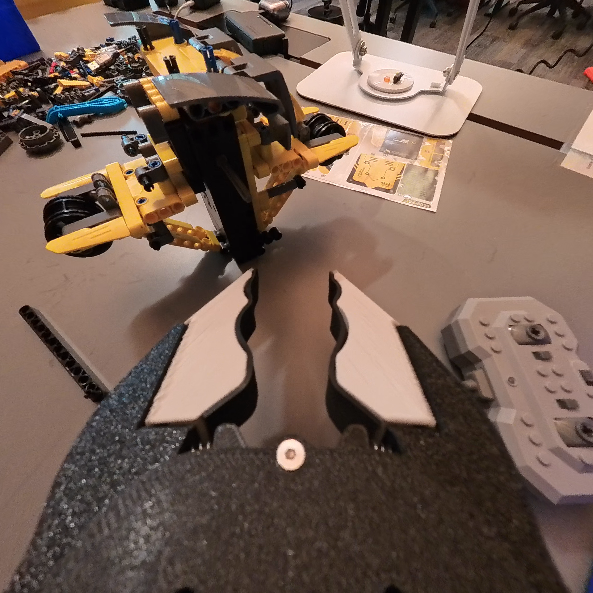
Question: What is the distance between the camera and point column 423, row 351, in centimeters? Format: JSON
Answer: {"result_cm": 8.2}

Question: What's the distance to point column 574, row 54 from the camera position, in centimeters? Format: JSON
Answer: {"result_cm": 211.4}

Question: Is it point column 100, row 81 or point column 556, row 212 that's farther from the camera? Format: JSON
Answer: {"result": "point column 100, row 81"}

Question: Work out how far point column 335, row 10 is from the camera's viewpoint. In centimeters, please. Format: JSON
Answer: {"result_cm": 242.9}

Question: In the actual world, point column 513, row 50 is how far from point column 335, row 10, in centimeters? Format: JSON
Answer: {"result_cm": 165.8}

Question: Tell me the distance between the camera and point column 513, row 50. In centimeters, please. Format: JSON
Answer: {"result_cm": 216.5}

Question: How far does point column 582, row 477 lie from the point of view of this shot, in centimeters? Format: JSON
Answer: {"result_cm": 11.1}

Question: How much is the distance from point column 556, row 212 to point column 582, row 477, in centimeters? Format: JSON
Answer: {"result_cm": 23.7}

